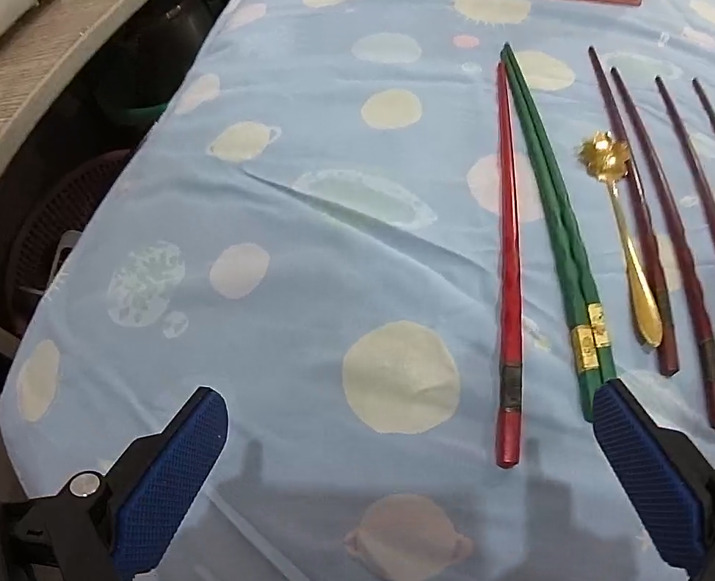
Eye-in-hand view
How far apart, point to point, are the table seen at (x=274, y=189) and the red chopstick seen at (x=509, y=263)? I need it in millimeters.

123 mm

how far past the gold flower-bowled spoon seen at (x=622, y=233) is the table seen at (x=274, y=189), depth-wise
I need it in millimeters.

37 mm

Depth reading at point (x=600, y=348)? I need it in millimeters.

163 mm

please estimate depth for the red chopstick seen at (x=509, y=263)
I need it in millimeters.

189 mm

